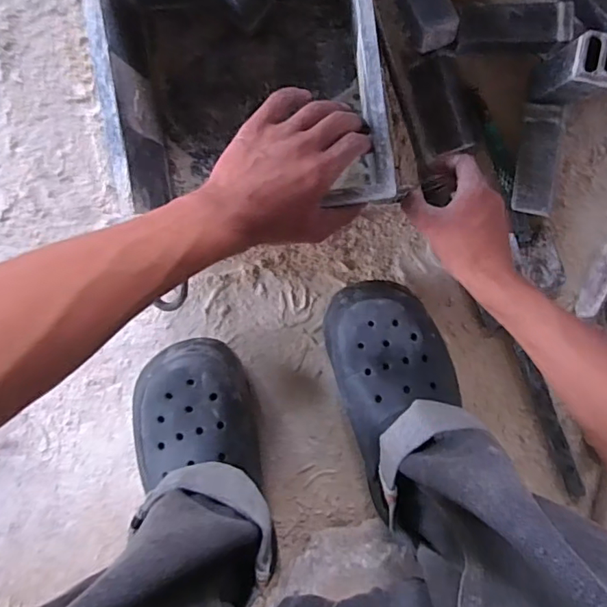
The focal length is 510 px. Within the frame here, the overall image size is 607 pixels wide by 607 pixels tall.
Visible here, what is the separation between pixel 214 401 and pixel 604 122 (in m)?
0.515

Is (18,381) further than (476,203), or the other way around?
(476,203)

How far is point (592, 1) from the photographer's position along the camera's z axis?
1.479ft

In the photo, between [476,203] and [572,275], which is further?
[572,275]

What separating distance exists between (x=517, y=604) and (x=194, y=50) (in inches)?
20.67

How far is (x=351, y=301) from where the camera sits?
49.6 cm

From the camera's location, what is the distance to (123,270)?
11.61 inches

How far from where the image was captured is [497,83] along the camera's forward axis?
1.681 feet

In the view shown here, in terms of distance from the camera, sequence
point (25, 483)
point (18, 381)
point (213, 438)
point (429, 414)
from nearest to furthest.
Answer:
point (18, 381) → point (429, 414) → point (213, 438) → point (25, 483)

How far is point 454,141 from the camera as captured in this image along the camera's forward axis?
0.507m

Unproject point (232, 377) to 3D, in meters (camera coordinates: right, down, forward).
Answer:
(-0.065, 0.070, 0.523)

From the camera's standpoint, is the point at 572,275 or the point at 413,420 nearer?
the point at 413,420

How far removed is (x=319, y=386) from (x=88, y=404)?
24.0cm

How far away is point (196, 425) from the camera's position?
1.682 feet

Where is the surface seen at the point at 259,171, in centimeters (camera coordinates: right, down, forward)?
(-3.0, -9.9, 37.8)

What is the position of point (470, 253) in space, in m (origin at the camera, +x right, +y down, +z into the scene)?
(0.137, -0.041, 0.394)

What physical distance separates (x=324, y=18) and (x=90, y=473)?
0.542m

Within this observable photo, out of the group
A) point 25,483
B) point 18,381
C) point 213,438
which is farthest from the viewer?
point 25,483

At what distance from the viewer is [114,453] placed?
0.590 meters

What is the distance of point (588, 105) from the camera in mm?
506

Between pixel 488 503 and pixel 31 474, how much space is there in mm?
511

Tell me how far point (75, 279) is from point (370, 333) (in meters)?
0.283

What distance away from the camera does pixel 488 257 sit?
384 millimetres
